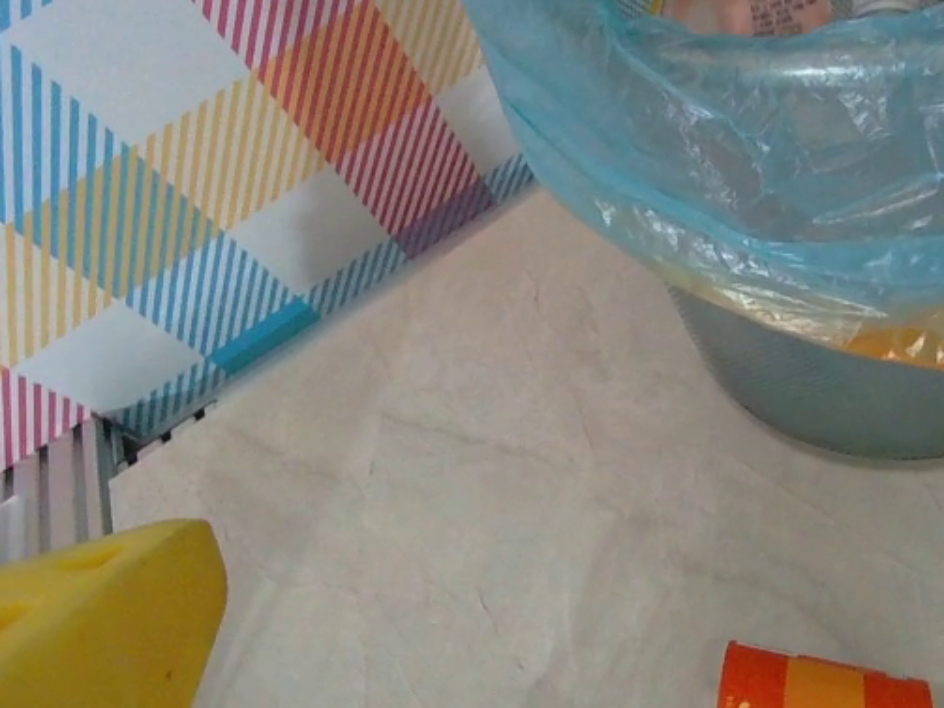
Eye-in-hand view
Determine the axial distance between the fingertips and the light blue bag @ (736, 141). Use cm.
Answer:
7.9cm
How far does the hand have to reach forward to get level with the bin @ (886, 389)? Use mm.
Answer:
165mm
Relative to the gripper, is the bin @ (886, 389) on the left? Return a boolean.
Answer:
false
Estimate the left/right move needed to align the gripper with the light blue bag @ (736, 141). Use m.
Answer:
0.031m to the right
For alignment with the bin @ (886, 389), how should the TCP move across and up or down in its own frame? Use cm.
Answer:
11.6cm to the right and 9.0cm down
